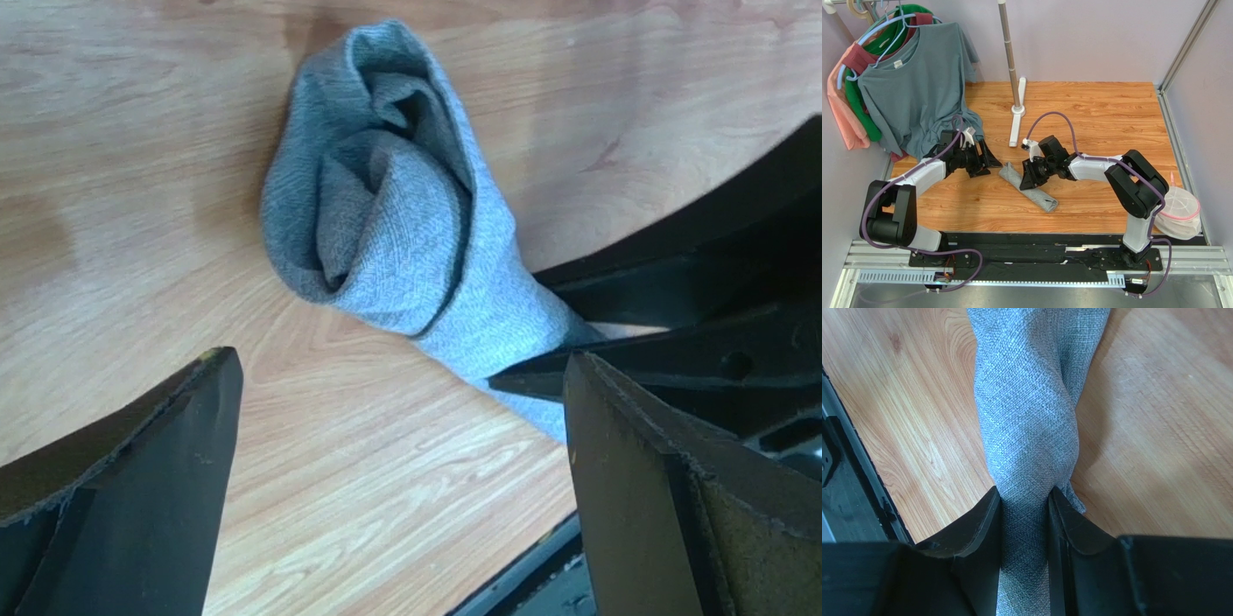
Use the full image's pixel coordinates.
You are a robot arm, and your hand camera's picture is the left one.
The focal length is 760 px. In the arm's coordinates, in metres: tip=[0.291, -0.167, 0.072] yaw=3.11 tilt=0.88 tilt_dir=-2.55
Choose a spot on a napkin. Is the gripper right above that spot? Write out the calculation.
Napkin: pixel (385, 206)
Where the gripper would land: (221, 272)
Gap right in the picture ~ 0.028 m
Gap up in the picture ~ 0.019 m
Picture right, in the arm's axes = (cos(yaw), sin(yaw)) = (cos(3.11), sin(3.11)) = (-1.000, 0.032)
Picture up, in the arm's axes = (-sin(yaw), cos(yaw)) = (-0.032, -1.000)
Move = gap right * picture right + gap up * picture up = 0.028 * (-1.000, 0.032) + 0.019 * (-0.032, -1.000) = (-0.029, -0.018) m
Target = tip + move = (0.291, -0.167) + (-0.029, -0.018) = (0.262, -0.185) m
Length of the move = sqrt((-0.029)**2 + (-0.018)**2) = 0.034 m
Lined up (within 0.02 m)? 0.034 >= 0.02, so no
